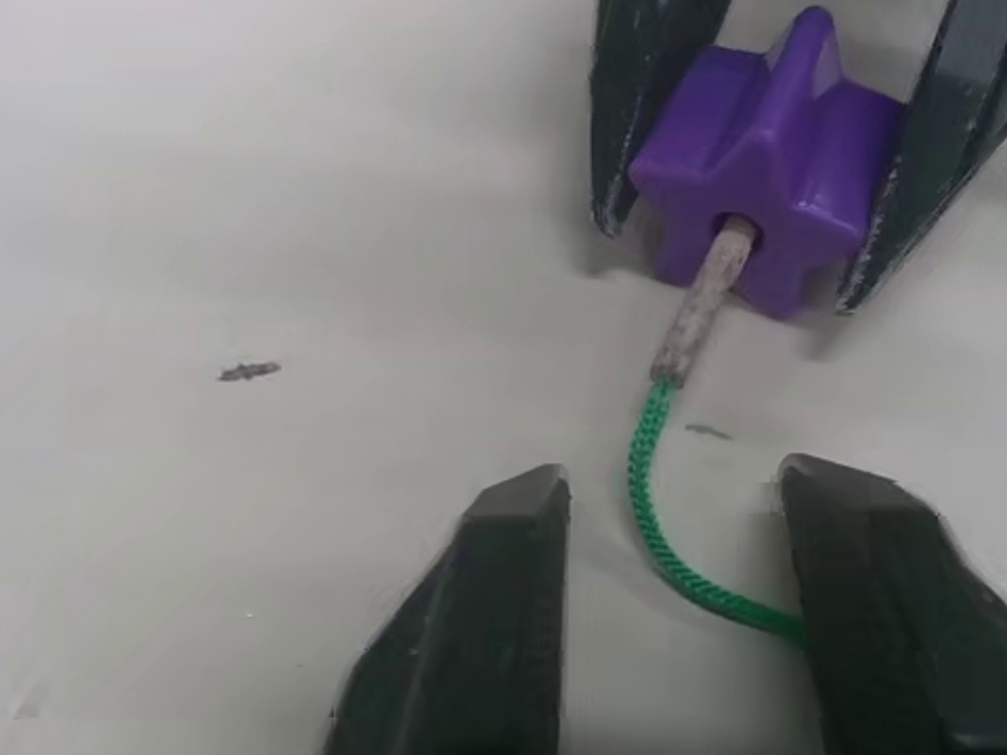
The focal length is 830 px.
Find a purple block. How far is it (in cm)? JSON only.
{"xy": [770, 173], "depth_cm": 9.9}
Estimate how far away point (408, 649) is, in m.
0.069
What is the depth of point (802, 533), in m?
0.085
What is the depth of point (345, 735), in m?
0.063
